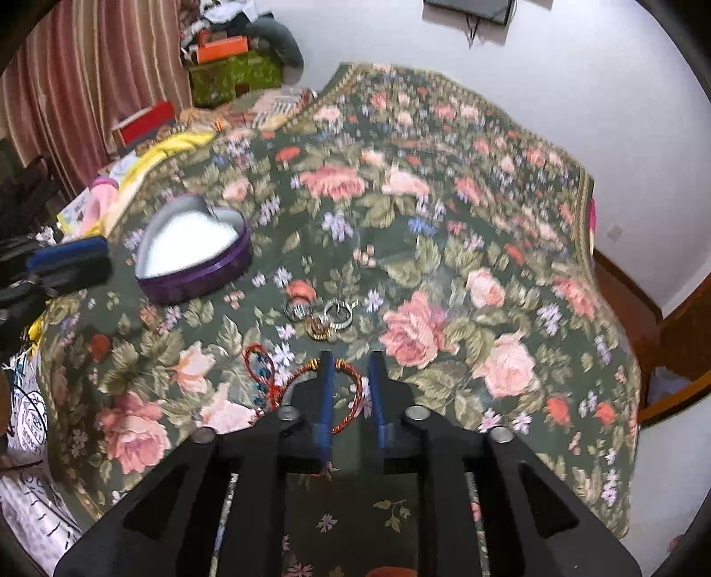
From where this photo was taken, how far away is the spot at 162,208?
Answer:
The spot at 162,208 sits about 20.4 cm away.
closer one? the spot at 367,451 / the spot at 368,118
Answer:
Closer: the spot at 367,451
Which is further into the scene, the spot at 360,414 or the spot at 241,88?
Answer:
Probably the spot at 241,88.
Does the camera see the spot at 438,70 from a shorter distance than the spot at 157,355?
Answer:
No
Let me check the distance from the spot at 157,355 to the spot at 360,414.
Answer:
~14.9 cm
